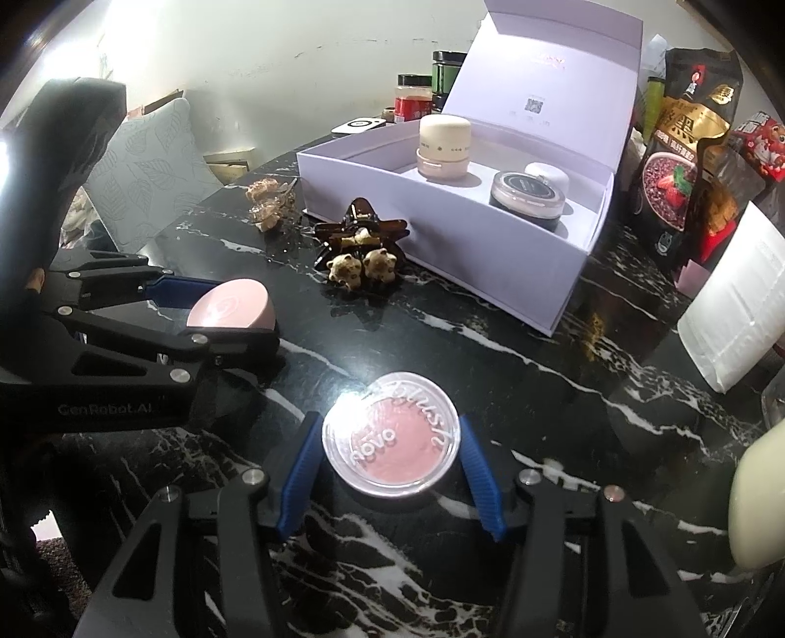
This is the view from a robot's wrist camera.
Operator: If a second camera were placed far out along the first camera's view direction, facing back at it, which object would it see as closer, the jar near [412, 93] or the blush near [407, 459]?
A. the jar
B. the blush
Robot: A
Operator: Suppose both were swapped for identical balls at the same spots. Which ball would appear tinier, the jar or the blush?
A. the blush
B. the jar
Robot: B
